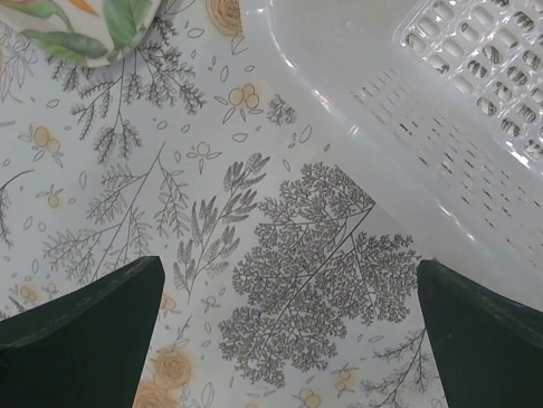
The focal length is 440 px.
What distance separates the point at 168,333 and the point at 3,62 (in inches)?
8.07

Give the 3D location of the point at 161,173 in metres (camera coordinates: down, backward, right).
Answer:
(-0.018, -0.274, -0.068)

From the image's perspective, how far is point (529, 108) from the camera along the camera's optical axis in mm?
214

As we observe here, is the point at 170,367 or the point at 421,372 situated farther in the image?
the point at 170,367

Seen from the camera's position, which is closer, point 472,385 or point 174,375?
point 472,385

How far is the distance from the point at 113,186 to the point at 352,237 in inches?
6.09

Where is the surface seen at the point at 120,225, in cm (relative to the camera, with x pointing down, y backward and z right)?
(1.4, -29.0, -9.9)

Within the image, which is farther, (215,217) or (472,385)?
(215,217)

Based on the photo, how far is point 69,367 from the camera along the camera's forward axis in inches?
3.56

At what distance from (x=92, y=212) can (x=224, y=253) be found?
9.4 centimetres

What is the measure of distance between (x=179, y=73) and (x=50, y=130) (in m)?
0.098

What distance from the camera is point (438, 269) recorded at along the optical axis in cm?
12.9

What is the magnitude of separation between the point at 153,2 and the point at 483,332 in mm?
236

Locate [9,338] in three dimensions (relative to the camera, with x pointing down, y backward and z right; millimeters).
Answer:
(25, -81, -48)

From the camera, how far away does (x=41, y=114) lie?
288mm

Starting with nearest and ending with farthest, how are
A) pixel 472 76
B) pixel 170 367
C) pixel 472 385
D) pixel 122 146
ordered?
pixel 472 385, pixel 472 76, pixel 122 146, pixel 170 367

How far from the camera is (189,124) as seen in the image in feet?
0.861

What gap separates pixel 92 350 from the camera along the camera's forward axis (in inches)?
3.96

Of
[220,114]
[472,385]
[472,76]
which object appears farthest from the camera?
[220,114]

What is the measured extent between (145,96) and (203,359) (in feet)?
0.571

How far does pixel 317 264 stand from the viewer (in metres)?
0.260

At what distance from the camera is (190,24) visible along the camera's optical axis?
9.82 inches

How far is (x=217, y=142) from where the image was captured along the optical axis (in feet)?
0.853
